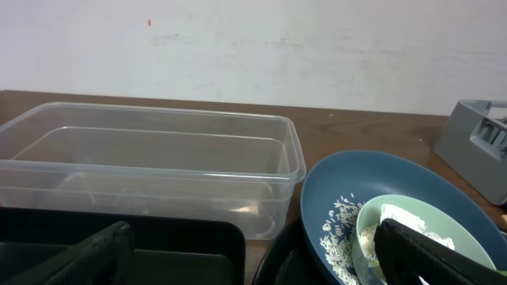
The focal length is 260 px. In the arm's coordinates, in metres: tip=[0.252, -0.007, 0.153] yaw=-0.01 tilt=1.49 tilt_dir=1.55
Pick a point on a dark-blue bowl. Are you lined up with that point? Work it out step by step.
Dark-blue bowl: pixel (367, 173)
Going straight down, the gripper lands: below the image
Error right in the image ≈ 0.157 m
Error up in the image ≈ 0.203 m
Image right, in the arm's axes = (cos(yaw), sin(yaw)) = (cos(-0.01), sin(-0.01)) = (1.000, -0.010)
Image up, in the arm's axes = (-sin(yaw), cos(yaw)) = (0.010, 1.000)
Move = error right × image right + error up × image up = 0.157 × (1.000, -0.010) + 0.203 × (0.010, 1.000) = (0.159, 0.201) m
Goal = tip + move = (0.252, -0.007) + (0.159, 0.201) = (0.411, 0.194) m
Distance to move = √(0.159² + 0.201²) = 0.256 m
Lined up (within 0.02 m)? 0.256 ≥ 0.02, so no
